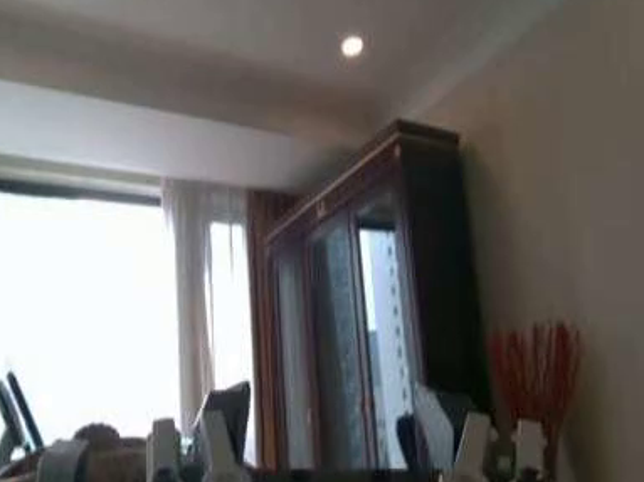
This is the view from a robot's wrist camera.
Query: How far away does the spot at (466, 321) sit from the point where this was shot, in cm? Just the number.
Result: 271.9
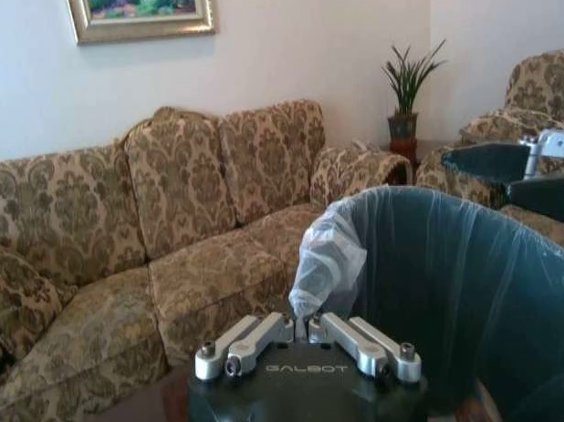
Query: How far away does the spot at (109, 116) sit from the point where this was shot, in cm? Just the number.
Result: 177.7
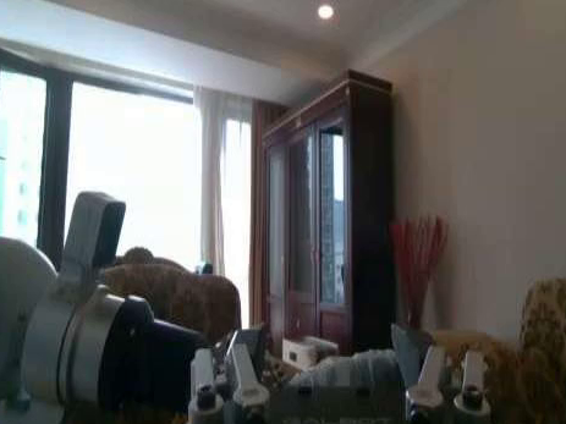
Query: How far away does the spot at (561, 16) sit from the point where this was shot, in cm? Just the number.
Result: 198.5
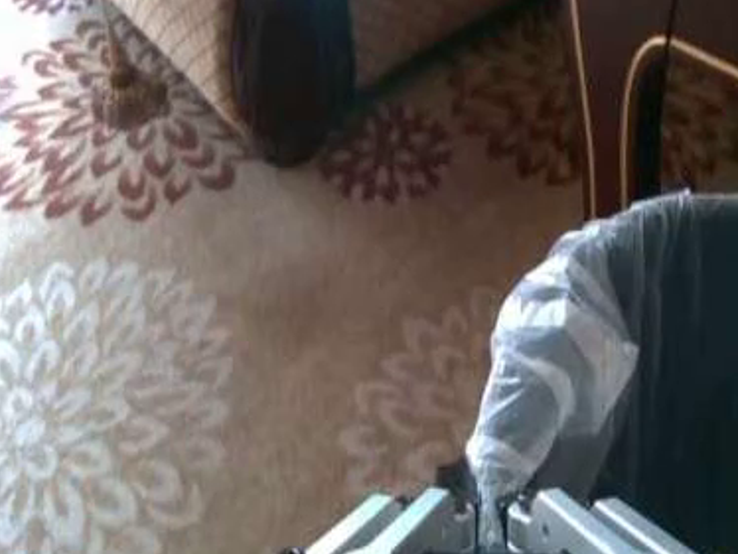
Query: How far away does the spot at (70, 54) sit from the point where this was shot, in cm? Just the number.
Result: 136.7
